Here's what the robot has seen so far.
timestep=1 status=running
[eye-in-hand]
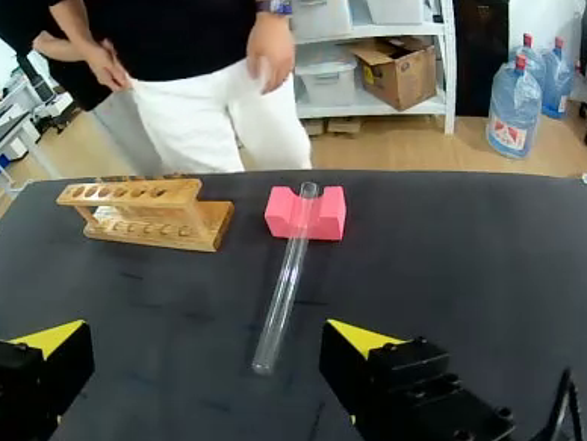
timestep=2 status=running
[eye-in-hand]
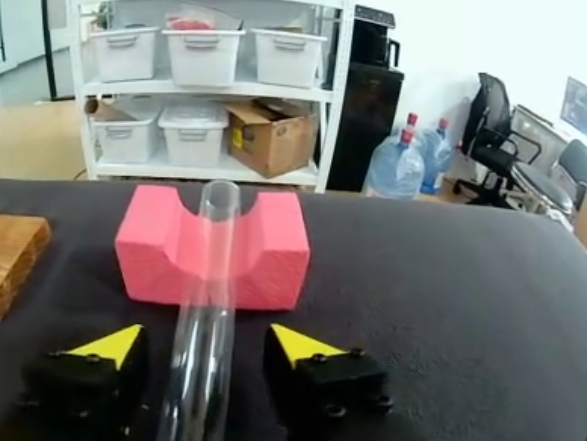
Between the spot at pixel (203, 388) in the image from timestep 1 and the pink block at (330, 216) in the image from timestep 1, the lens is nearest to the spot at pixel (203, 388) in the image from timestep 1.
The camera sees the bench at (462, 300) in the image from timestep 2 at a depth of 17.2 centimeters.
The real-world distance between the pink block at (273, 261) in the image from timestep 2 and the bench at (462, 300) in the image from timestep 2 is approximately 12.6 centimeters.
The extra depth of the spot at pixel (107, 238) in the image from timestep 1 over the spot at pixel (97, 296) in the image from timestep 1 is 6.2 centimeters.
